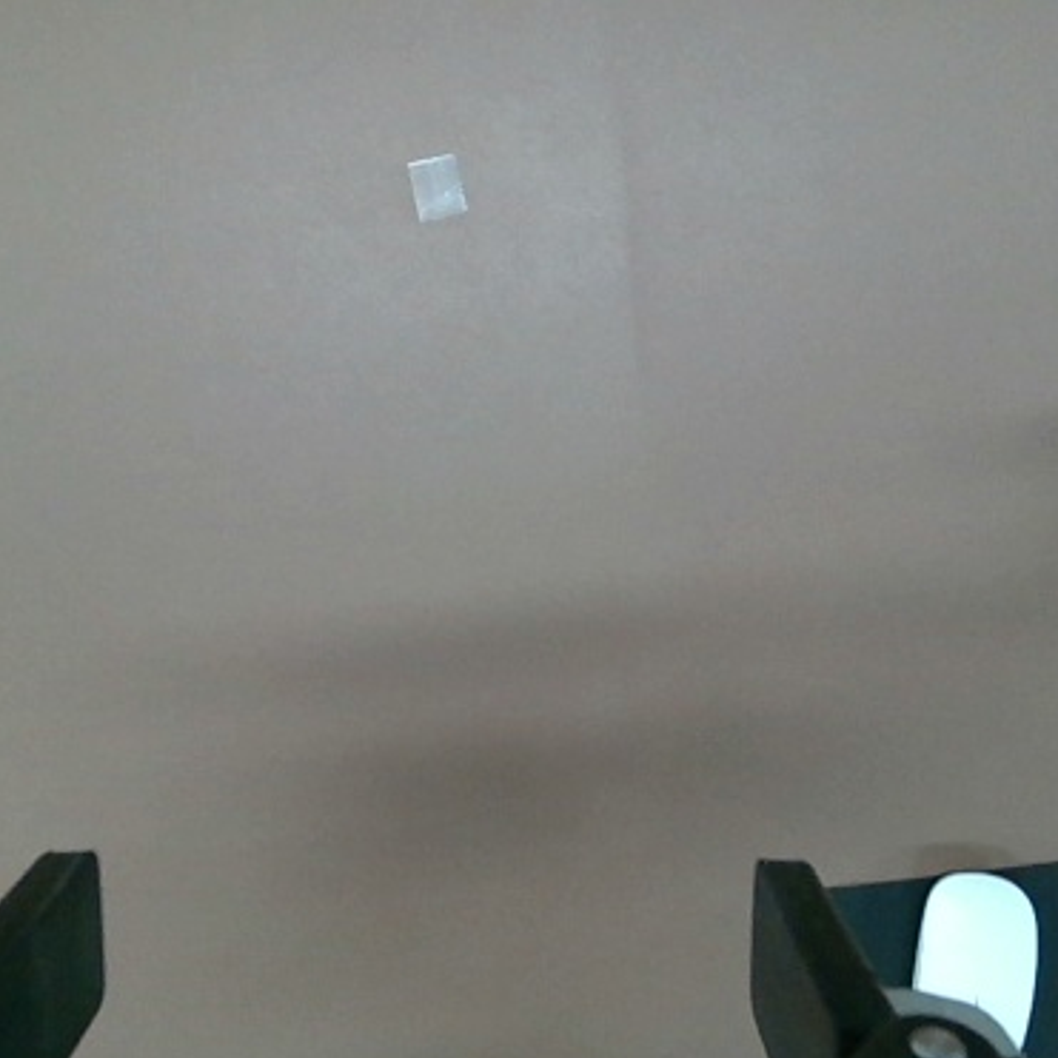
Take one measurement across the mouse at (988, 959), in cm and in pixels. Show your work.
True span ≈ 5.9 cm
Endpoints: (920, 948), (1035, 967)
Span in the image = √((1035 - 920)² + (967 - 948)²) = 117 px
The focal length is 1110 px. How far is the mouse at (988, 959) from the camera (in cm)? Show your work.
Distance from the camera = focal length · true span / span in the image = 1110 · 5.9 / 117 = 56.0 cm
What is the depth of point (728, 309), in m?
0.552
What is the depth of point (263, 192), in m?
0.552
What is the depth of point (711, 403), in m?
0.556
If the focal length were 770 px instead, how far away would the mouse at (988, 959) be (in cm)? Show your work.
Distance from the camera = focal length · true span / span in the image = 770 · 5.9 / 117 = 38.8 cm
